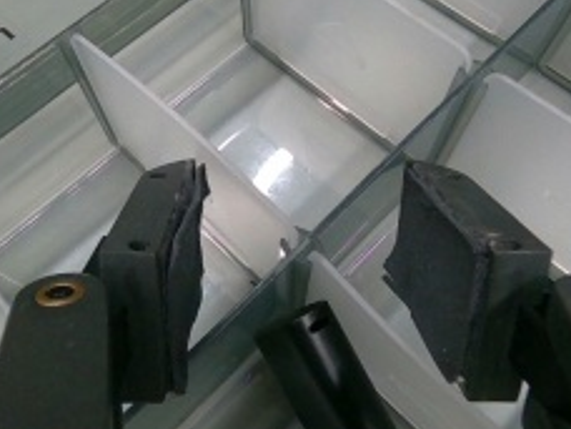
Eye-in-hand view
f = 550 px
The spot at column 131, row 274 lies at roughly 64 mm from the camera.
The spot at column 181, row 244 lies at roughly 73 mm from the camera.
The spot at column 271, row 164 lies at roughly 141 mm from the camera.
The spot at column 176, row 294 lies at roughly 70 mm from the camera.
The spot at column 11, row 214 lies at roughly 134 mm from the camera.
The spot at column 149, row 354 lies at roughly 66 mm from the camera.
